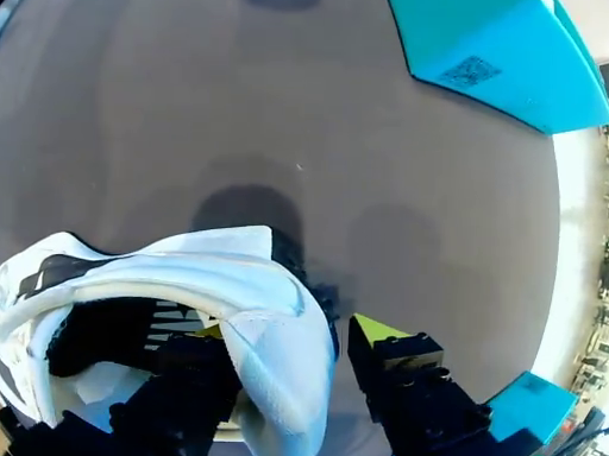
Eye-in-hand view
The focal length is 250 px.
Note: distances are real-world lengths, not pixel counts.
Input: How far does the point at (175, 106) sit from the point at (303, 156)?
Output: 9.6 centimetres
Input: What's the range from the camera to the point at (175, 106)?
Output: 13.9 centimetres
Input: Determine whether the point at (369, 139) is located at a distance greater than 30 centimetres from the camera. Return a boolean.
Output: False
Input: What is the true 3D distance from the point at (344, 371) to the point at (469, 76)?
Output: 26.7 centimetres
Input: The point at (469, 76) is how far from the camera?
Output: 14.9 centimetres
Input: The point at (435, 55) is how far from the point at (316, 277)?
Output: 19.1 centimetres
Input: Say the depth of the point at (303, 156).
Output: 15.9 centimetres
